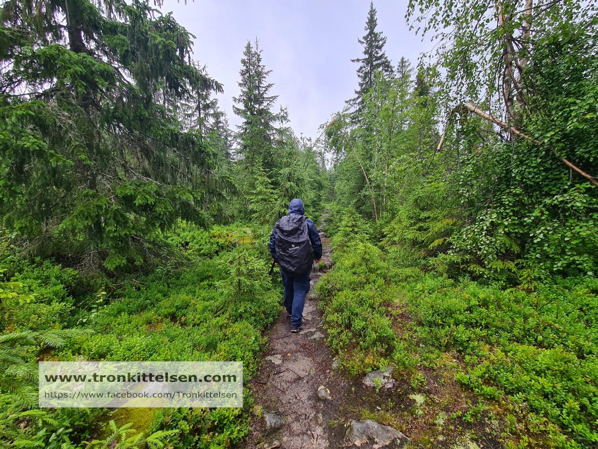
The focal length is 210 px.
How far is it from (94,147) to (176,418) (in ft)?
21.4

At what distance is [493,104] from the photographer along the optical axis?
5.46 m

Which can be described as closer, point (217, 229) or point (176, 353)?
point (176, 353)

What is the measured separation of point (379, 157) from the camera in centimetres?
1155

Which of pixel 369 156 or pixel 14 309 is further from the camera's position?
pixel 369 156

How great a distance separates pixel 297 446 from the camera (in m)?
2.75

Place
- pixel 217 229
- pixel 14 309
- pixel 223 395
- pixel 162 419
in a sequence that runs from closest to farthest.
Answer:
1. pixel 162 419
2. pixel 223 395
3. pixel 14 309
4. pixel 217 229

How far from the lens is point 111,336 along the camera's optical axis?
3.54 metres

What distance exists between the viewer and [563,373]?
8.98 feet

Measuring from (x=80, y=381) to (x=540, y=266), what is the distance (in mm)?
8038

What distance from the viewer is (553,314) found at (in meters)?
3.63

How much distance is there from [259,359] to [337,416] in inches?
65.5

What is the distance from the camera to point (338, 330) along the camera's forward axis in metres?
4.64

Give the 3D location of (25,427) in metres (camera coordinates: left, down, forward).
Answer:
(2.67, 1.97, 2.07)

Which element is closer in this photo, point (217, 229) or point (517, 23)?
point (517, 23)

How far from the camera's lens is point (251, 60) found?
14.1m

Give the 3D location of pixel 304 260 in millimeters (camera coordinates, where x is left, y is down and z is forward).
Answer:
(-113, 812, 4730)

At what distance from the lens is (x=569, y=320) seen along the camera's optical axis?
3467 millimetres

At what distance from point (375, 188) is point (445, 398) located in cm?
1104

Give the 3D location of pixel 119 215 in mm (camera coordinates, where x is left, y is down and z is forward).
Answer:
(4054, -212, 4789)

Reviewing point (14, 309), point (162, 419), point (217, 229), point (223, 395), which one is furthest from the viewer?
point (217, 229)

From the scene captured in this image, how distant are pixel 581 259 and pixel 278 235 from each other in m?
5.95

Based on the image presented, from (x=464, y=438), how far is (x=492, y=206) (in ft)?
15.9
